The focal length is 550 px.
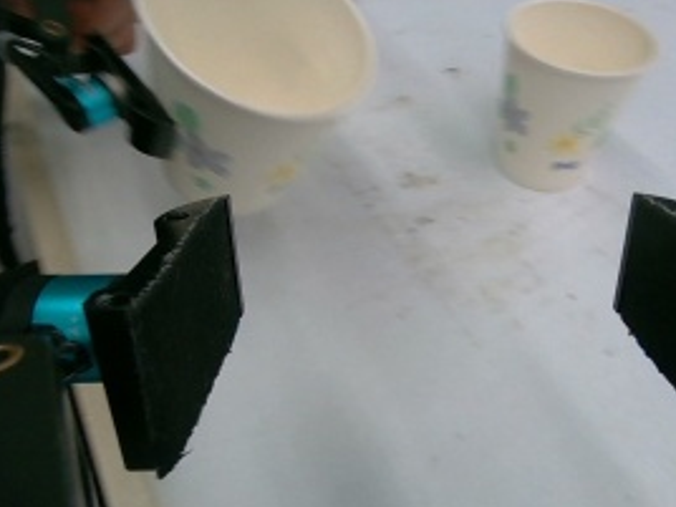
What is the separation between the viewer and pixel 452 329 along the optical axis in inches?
9.69

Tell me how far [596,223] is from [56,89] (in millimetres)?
253

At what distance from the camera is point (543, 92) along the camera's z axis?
0.25 meters

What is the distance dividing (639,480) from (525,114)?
0.17 metres

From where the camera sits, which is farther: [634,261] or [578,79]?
[578,79]

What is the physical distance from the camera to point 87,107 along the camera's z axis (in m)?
0.18

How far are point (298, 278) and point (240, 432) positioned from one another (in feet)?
0.25

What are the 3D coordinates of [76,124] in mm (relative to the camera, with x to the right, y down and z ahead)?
(-83, -41, 184)

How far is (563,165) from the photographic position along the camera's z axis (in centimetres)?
28.3

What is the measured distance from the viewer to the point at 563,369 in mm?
232

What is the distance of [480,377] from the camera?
0.23 metres

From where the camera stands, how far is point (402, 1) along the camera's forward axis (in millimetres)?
438

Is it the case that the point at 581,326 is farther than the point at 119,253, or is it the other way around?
the point at 119,253

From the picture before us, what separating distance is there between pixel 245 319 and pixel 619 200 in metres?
0.21

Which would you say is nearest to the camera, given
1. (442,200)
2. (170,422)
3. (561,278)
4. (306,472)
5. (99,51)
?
(170,422)

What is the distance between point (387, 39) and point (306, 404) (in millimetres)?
286

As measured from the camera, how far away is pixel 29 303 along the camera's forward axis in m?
0.09

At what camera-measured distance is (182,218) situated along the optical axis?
98 millimetres

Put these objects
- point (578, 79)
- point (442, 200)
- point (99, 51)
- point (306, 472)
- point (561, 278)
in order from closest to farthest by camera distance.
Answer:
point (99, 51)
point (306, 472)
point (578, 79)
point (561, 278)
point (442, 200)

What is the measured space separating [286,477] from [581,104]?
0.21 m

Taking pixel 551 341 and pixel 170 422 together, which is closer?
pixel 170 422

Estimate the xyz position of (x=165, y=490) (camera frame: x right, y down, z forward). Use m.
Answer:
(-0.063, 0.088, 0.207)

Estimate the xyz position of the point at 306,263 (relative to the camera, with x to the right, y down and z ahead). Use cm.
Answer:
(-1.5, 0.5, 27.2)
